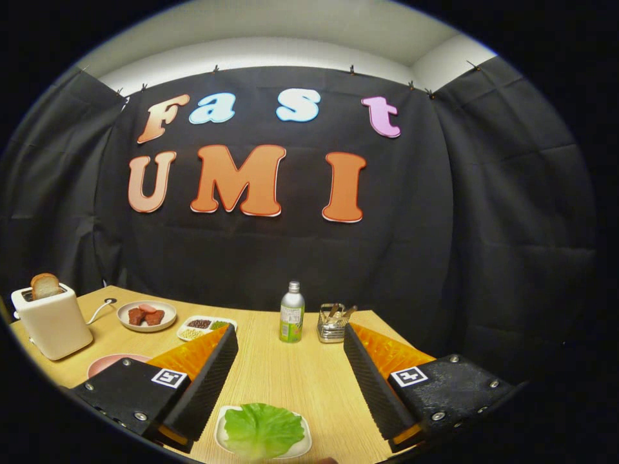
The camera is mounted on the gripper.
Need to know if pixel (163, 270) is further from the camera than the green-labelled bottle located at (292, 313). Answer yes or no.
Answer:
yes
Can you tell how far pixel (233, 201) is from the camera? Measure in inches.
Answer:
32 inches
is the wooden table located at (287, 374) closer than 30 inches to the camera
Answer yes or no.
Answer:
yes
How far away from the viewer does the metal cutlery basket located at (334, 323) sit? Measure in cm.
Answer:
52 centimetres
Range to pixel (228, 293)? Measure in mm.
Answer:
819 millimetres
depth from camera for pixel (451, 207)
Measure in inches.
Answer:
33 inches
